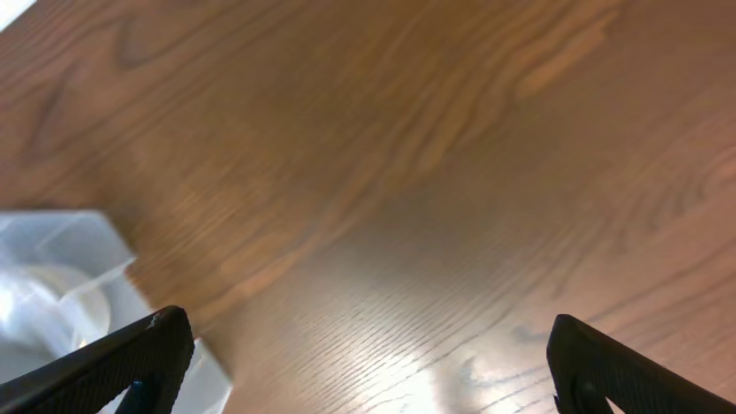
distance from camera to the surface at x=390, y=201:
36 centimeters
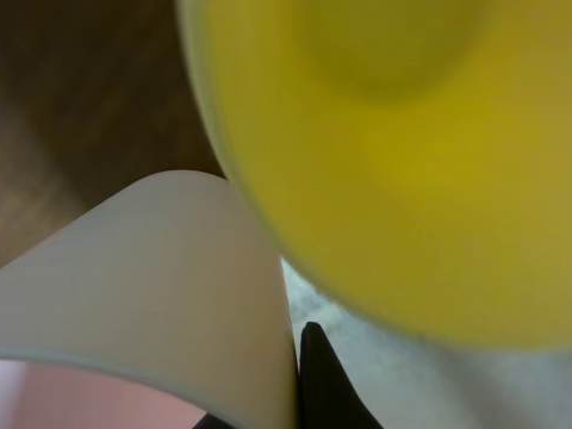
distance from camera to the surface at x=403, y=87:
10 centimeters
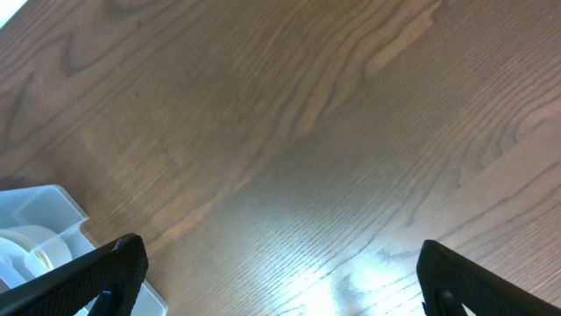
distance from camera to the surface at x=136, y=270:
9 centimeters
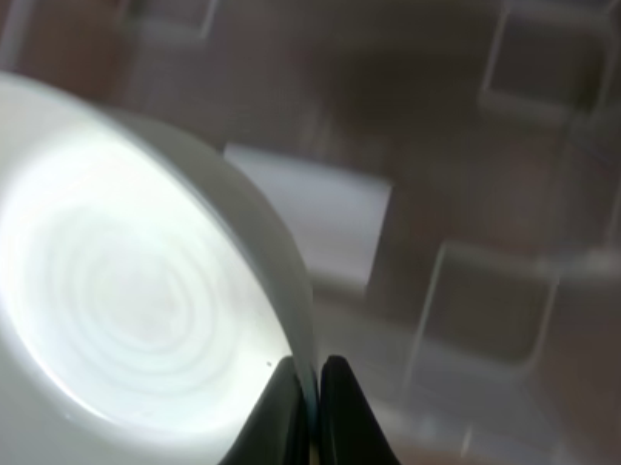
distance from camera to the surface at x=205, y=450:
15 centimeters
